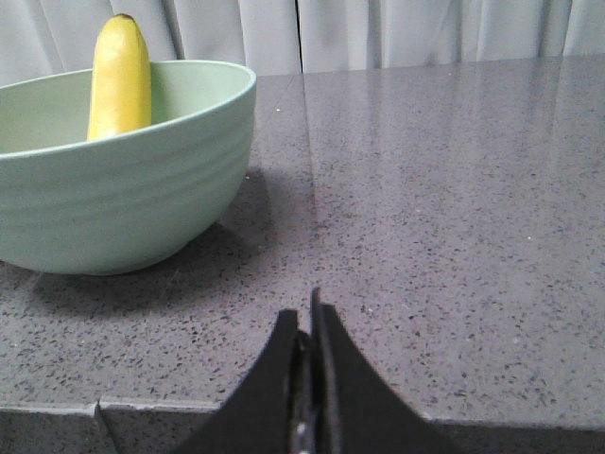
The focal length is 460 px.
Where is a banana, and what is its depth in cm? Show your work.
Pixel: (120, 94)
Edge pixels: (93, 77), (149, 77)
Span in pixels = 149 - 93 = 56 px
True span ≈ 3.7 cm
Distance from the camera = focal length × true span / span in pixels = 460 × 3.7 / 56 = 30.4 cm
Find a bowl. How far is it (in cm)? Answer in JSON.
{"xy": [110, 205], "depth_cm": 21.4}
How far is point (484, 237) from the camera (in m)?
0.283
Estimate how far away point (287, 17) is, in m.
0.717
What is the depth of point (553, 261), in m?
0.257
